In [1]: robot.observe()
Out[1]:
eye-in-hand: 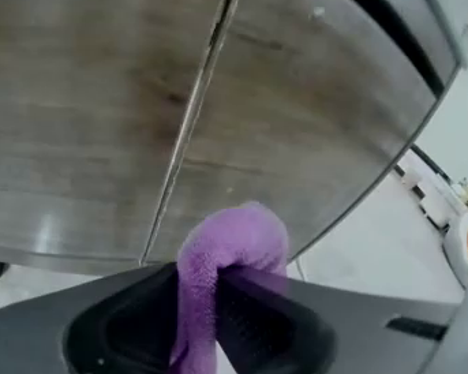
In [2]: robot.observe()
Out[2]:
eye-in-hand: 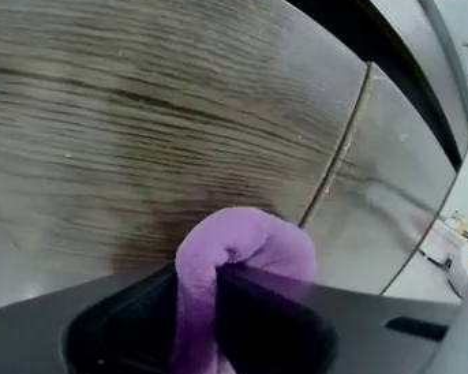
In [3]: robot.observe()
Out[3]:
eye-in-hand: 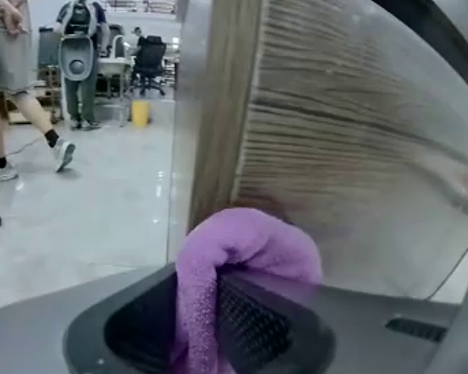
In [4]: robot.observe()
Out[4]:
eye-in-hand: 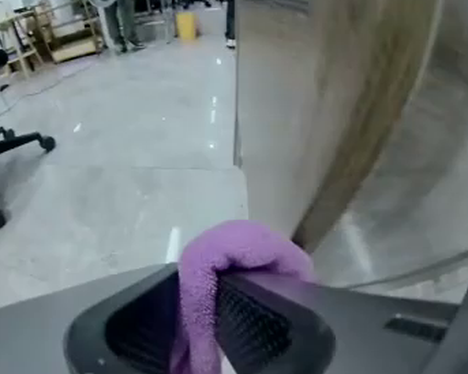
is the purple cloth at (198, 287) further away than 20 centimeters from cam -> nope
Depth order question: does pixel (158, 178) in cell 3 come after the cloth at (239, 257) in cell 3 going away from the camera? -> yep
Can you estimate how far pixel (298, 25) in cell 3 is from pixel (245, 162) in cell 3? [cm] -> 7.5
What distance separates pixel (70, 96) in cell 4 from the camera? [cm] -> 101.3
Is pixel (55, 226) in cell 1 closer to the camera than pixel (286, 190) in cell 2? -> nope
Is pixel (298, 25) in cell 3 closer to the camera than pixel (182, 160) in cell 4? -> yep
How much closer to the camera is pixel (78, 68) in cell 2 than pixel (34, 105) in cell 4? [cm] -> 89.4
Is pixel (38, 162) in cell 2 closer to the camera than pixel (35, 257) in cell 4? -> yep
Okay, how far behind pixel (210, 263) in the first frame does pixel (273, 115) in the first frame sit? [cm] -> 11.2
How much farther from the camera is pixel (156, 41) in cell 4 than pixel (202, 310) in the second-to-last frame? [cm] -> 181.6
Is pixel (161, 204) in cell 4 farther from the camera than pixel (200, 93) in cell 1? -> yep
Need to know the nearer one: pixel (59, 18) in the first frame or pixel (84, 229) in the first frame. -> pixel (59, 18) in the first frame
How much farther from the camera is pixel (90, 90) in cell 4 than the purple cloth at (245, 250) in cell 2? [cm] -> 95.5
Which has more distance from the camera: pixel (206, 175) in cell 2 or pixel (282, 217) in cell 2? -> pixel (282, 217) in cell 2
